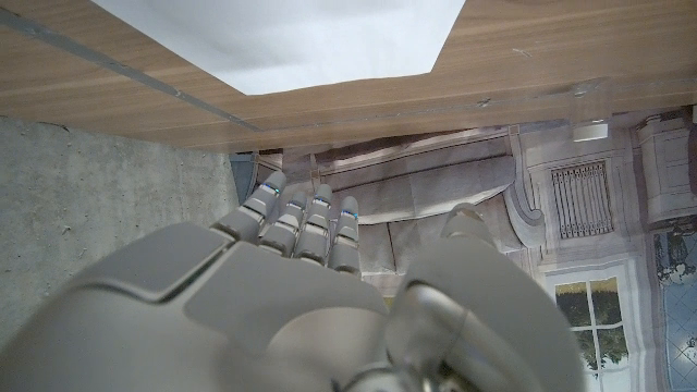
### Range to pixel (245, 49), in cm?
19.7 centimeters.

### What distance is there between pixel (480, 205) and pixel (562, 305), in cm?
34.9 centimeters.

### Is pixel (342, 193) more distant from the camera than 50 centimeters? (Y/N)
Y.

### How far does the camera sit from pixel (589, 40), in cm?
23.4 centimeters.

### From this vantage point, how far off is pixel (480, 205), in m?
0.696 meters.

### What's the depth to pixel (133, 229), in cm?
44.5 centimeters.

